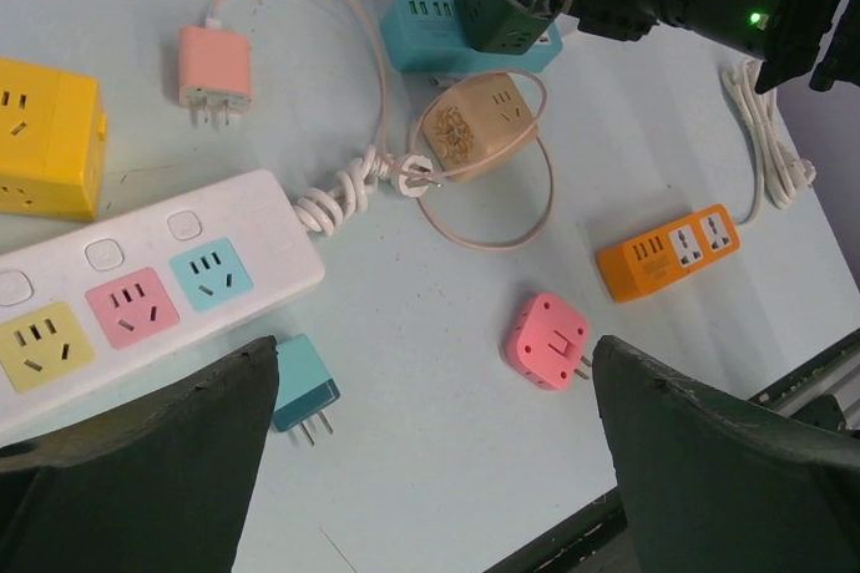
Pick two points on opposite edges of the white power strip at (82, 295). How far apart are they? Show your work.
Actual size ≈ 7.6 cm
Edge pixels: (56, 240), (121, 377)
Size in pixels = √((121 - 56)² + (377 - 240)²) = 152 px
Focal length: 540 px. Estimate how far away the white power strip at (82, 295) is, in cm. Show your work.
Distance from the camera = focal length · actual size / size in pixels = 540 · 7.6 / 152 = 27.0 cm
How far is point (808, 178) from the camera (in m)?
0.607
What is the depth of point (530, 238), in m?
0.438
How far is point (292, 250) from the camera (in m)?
0.318
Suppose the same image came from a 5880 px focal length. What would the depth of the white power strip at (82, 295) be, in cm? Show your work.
Distance from the camera = focal length · actual size / size in pixels = 5880 · 7.6 / 152 = 294.0 cm
